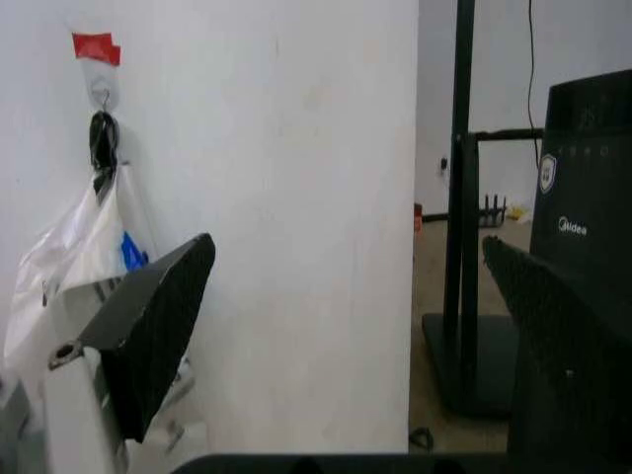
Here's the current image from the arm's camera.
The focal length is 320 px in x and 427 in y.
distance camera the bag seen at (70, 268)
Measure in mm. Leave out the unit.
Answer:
437
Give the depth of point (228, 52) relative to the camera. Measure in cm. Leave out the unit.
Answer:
49.5
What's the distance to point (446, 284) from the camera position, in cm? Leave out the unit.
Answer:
111.1
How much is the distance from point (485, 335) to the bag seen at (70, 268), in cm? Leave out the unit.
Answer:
116.9
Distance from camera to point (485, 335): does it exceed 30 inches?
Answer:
Yes
